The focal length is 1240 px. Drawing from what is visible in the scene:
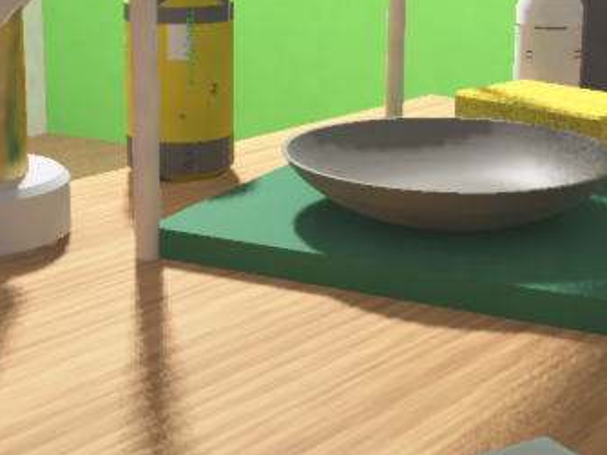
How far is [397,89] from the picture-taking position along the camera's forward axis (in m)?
0.886

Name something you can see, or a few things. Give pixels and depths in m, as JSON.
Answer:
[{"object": "bowl", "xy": [452, 165], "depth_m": 0.712}, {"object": "bottle", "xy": [549, 22], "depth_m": 0.910}, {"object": "jar", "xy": [191, 73], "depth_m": 0.749}]

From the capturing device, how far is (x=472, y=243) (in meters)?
0.600

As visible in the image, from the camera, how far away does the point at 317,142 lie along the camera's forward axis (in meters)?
0.692

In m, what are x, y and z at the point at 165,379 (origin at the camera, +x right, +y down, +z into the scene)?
(-0.053, 0.058, 0.481)

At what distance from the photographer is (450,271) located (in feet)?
1.838

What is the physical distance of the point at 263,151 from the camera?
0.856m

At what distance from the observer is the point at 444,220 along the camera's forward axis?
0.587 m

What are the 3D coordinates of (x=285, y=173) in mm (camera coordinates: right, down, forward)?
(-11, -32, 732)

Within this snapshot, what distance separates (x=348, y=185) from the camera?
586 mm

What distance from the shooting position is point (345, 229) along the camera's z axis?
622 millimetres
